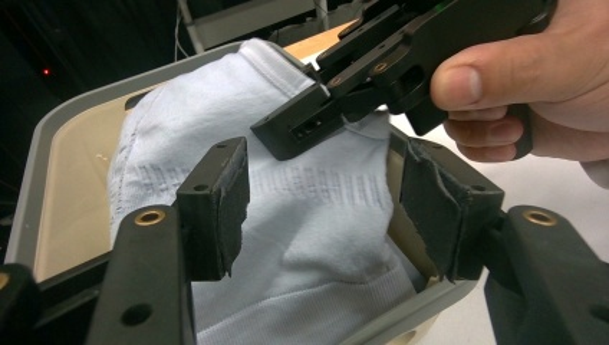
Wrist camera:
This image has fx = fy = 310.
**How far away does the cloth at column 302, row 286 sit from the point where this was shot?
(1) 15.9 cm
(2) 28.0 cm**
(1)

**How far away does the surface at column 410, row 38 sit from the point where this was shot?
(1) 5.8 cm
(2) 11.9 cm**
(2)

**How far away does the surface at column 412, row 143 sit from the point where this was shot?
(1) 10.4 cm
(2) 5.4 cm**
(1)

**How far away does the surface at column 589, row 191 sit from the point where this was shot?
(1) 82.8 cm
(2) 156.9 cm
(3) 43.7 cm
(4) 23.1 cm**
(4)

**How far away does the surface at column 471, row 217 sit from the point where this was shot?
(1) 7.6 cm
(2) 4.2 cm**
(1)

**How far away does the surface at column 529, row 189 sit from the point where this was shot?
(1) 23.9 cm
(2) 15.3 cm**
(1)

